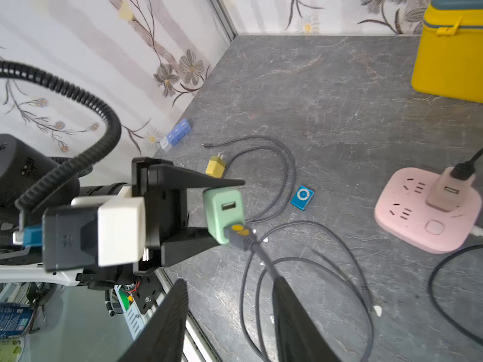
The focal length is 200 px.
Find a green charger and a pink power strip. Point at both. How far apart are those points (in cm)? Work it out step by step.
Green charger: at (222, 200), depth: about 16.3 cm
Pink power strip: at (433, 230), depth: about 26.9 cm
Offset across the image: about 28.2 cm
Depth offset = 26.9 - 16.3 = 10.6 cm
Total distance = sqrt(offset across the image^2 + depth offset^2) = sqrt(28.2^2 + 10.6^2) = 30.1 cm
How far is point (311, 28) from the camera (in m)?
0.58
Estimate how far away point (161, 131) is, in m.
0.78
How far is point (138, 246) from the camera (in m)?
0.11
